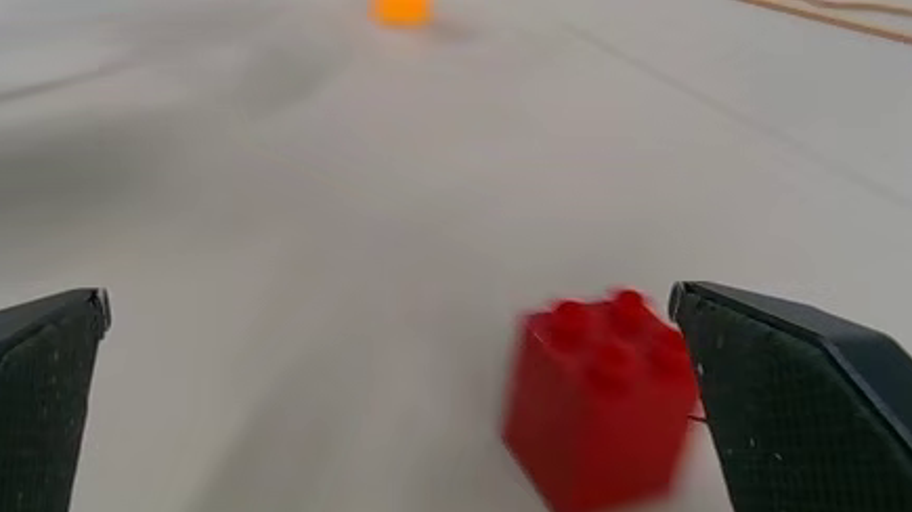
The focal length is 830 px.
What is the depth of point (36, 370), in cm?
8.1
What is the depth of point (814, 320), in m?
0.081
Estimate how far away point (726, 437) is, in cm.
9.1
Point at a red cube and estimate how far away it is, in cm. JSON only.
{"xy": [602, 403], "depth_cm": 16.6}
